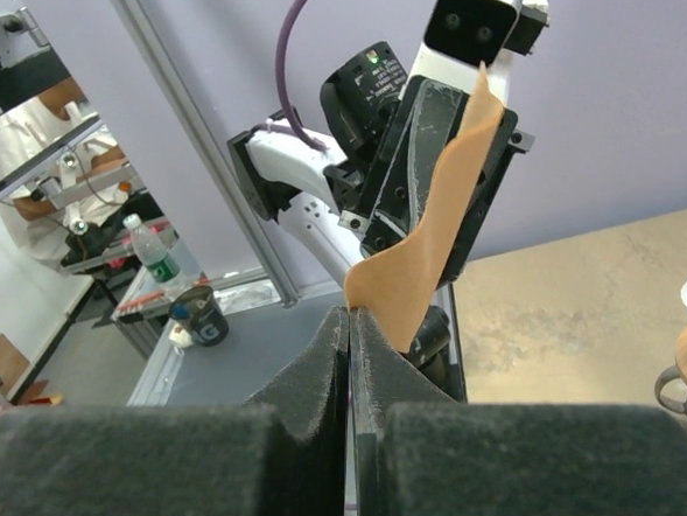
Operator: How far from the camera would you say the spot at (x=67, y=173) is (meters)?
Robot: Estimated at 1.130 m.
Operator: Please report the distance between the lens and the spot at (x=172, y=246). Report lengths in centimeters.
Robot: About 124.3 cm.
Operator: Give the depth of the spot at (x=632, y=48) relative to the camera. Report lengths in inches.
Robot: 26.9 in from the camera.
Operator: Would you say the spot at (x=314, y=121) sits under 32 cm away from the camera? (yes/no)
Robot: no
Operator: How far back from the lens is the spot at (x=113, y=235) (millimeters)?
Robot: Maybe 1620 mm.
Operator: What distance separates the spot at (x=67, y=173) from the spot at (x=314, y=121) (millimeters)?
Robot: Approximately 661 mm.
